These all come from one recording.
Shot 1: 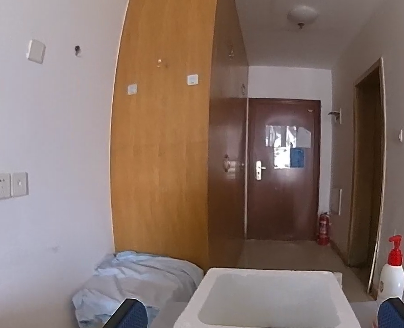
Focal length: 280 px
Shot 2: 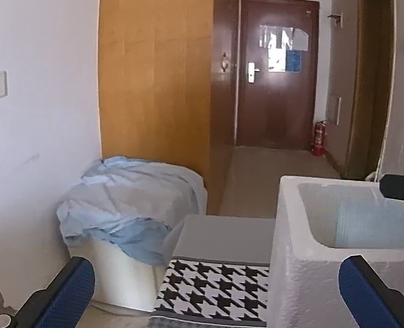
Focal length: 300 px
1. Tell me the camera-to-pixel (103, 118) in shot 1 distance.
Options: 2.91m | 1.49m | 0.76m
1.49m
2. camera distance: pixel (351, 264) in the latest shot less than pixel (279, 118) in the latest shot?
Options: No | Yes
Yes
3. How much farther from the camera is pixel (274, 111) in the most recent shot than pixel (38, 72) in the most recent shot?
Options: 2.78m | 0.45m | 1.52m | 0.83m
2.78m
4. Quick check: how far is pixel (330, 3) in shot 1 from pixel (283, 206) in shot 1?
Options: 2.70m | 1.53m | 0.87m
2.70m
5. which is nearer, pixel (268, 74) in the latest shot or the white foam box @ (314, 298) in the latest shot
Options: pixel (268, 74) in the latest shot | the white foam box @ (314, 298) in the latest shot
the white foam box @ (314, 298) in the latest shot
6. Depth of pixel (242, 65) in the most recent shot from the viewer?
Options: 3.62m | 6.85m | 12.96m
3.62m
